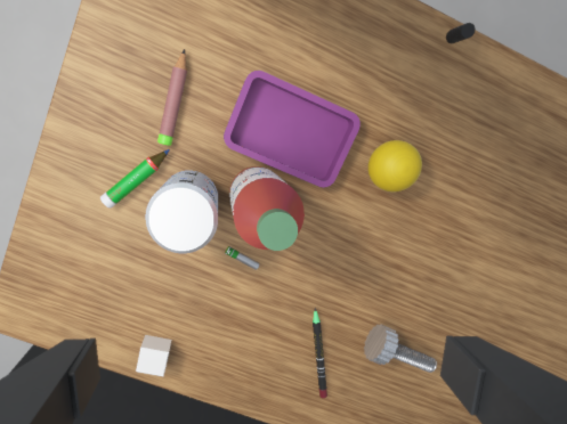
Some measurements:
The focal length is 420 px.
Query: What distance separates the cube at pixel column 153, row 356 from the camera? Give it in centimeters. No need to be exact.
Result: 49 cm
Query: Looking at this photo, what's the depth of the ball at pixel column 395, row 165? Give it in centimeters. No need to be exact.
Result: 47 cm
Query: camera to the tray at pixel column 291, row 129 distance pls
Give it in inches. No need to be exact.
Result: 19 in
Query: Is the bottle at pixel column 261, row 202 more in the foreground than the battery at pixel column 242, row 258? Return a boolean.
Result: true
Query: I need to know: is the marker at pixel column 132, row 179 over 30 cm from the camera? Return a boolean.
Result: true
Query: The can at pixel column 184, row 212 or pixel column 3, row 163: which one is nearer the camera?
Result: the can at pixel column 184, row 212
